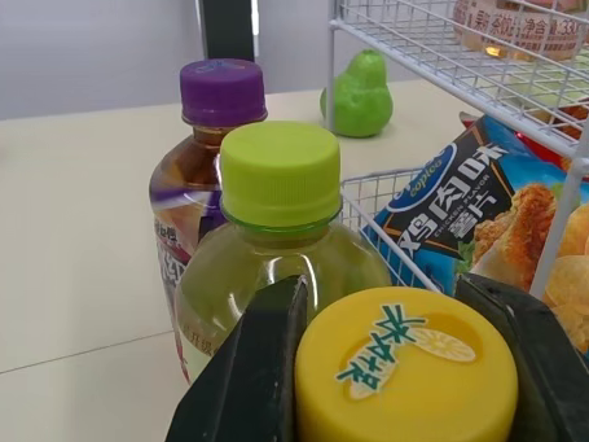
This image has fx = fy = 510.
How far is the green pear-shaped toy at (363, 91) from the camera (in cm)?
49.2
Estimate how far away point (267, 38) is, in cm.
76.4
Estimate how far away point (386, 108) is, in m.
0.519
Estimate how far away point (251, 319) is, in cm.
7.7
